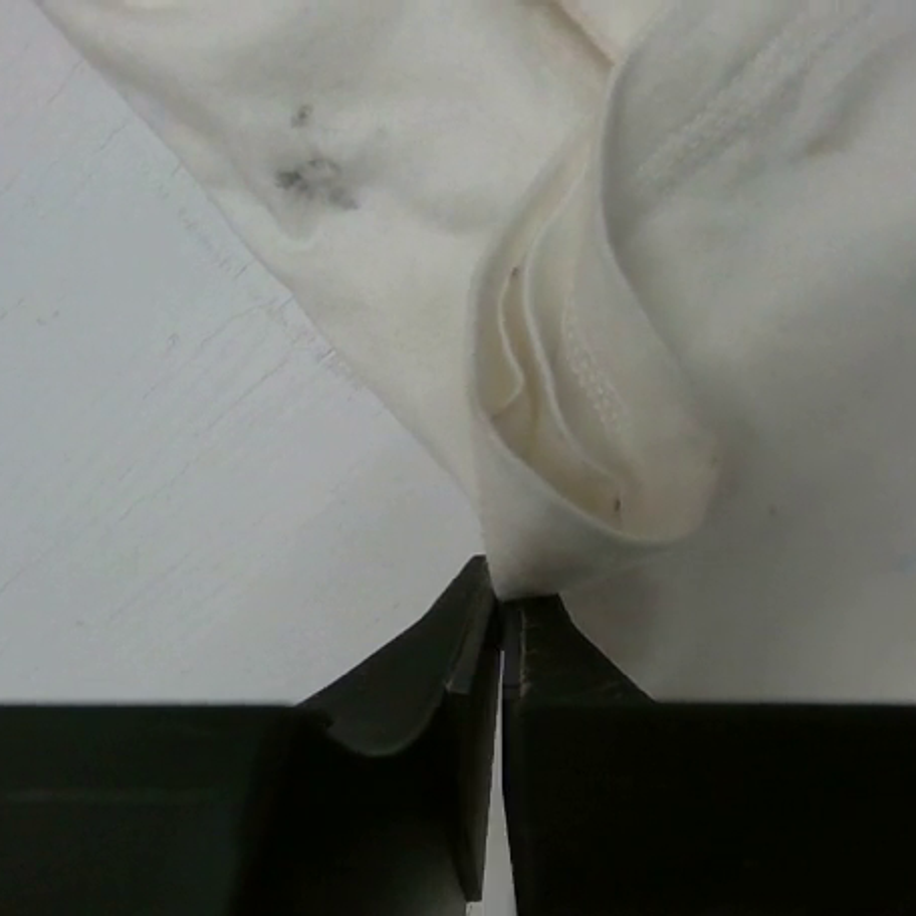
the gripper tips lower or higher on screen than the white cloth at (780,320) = Lower.
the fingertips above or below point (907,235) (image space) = Below.
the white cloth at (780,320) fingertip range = 3 inches.
